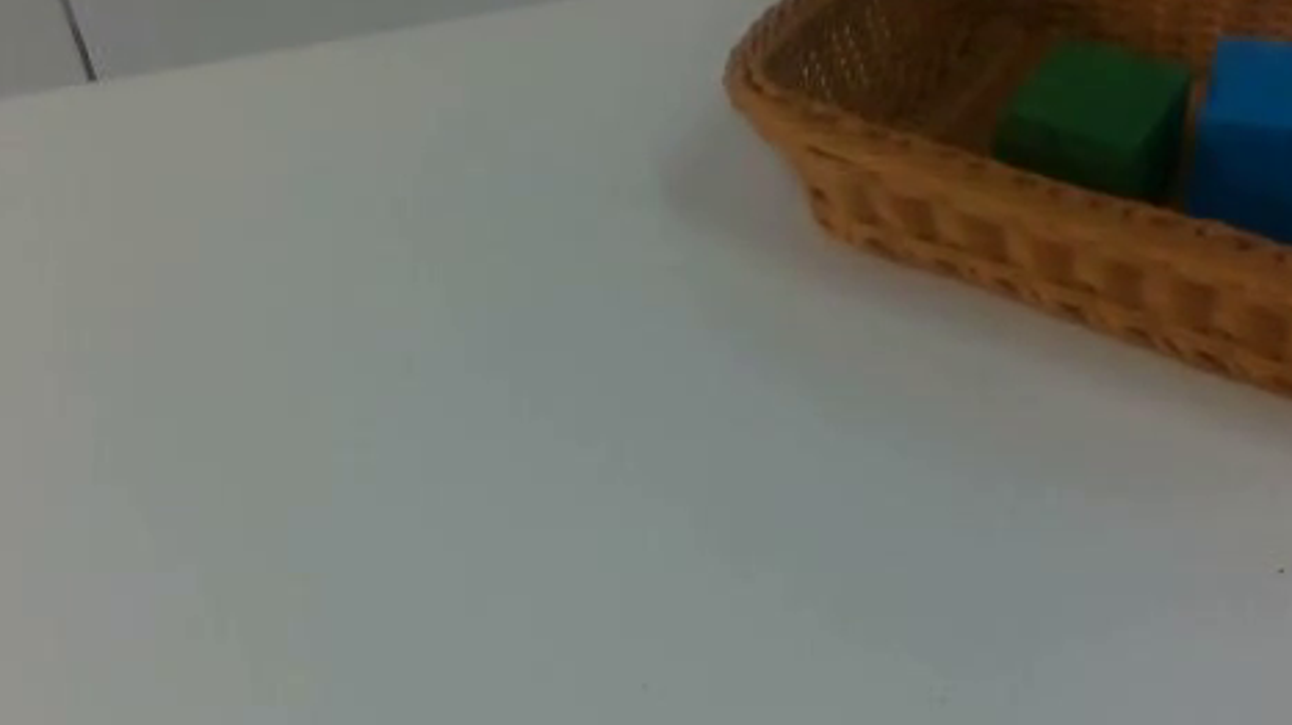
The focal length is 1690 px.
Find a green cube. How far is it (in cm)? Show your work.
Position in the image: (1096, 117)
Edge pixels: (1015, 93), (1183, 139)
Size in the image = sqrt((1183 - 1015)^2 + (139 - 93)^2) = 174 px
True size ≈ 5.7 cm
Distance = focal length * true size / size in the image = 1690 * 5.7 / 174 = 55.4 cm
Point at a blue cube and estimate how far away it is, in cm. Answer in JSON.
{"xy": [1282, 123], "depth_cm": 54.4}
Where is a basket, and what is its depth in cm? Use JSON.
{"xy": [881, 73], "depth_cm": 64.7}
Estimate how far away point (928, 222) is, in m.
0.578
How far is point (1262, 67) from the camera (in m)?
0.565
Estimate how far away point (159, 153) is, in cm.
69.6
